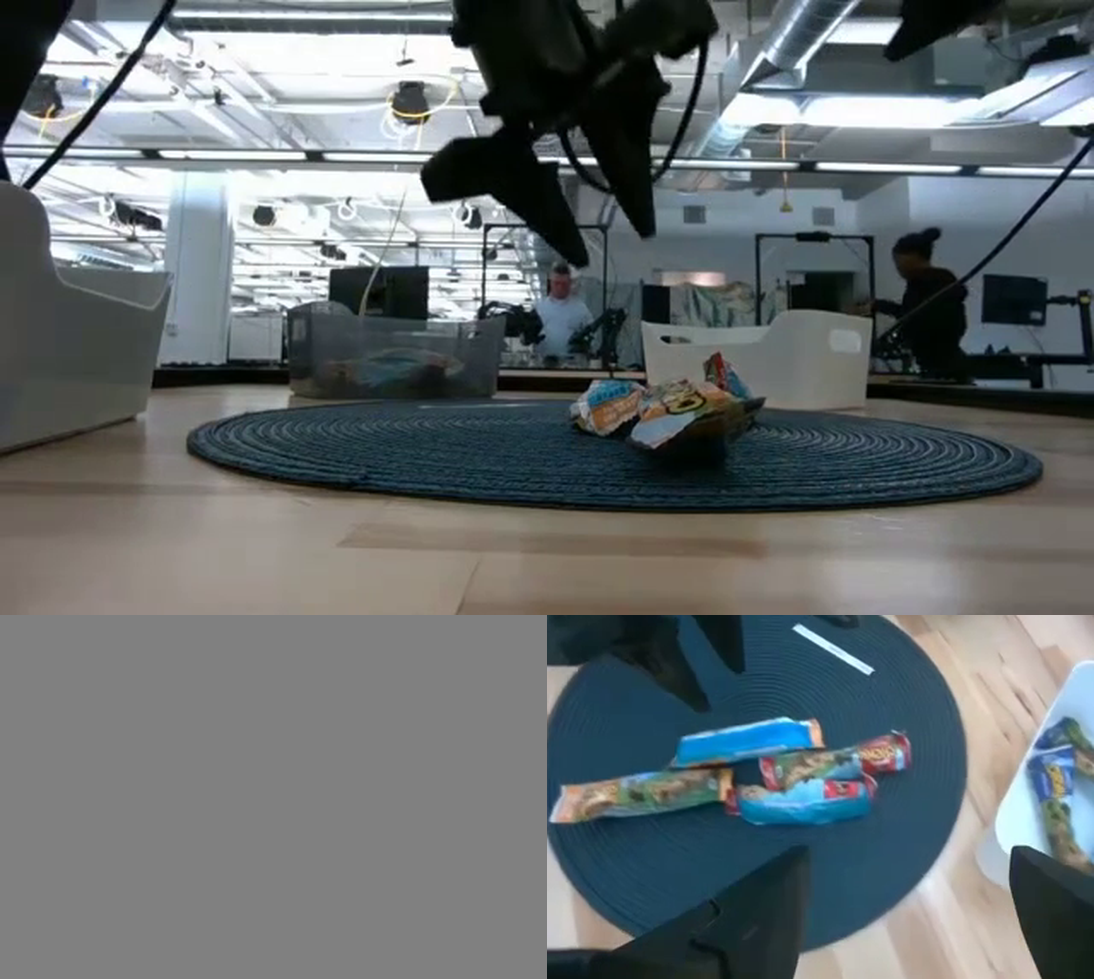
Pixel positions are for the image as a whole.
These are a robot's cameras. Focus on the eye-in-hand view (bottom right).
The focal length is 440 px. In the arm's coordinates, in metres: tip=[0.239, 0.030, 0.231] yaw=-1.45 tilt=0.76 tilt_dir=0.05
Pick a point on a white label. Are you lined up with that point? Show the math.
White label: at (834, 650)
Going straight down, the gripper lands at: (861, 935)
Offset right in the image ≈ -0.031 m
Offset up in the image ≈ 0.278 m
Image right, in the arm's axes = (cos(yaw), sin(yaw)) = (cos(-1.45), sin(-1.45)) = (0.121, -0.993)
Image up, in the arm's axes = (-sin(yaw), cos(yaw)) = (0.993, 0.121)
Move = offset right × image right + offset up × image up = -0.031 × (0.121, -0.993) + 0.278 × (0.993, 0.121) = (0.272, 0.064) m
Target = tip + move = (0.239, 0.030) + (0.272, 0.064) = (0.511, 0.094) m
Distance to move = √(0.272² + 0.064²) = 0.279 m
Lined up (within 0.02 m)? 0.279 ≥ 0.02, so no
